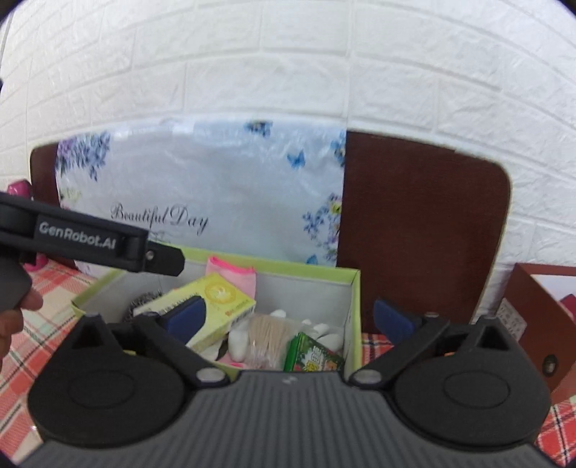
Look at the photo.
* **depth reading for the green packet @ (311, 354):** 22.9 centimeters
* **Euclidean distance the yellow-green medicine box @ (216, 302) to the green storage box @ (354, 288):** 14.4 centimeters
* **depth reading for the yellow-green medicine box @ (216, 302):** 26.6 centimeters
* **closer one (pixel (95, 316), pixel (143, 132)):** pixel (95, 316)
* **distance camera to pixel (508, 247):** 27.4 centimeters
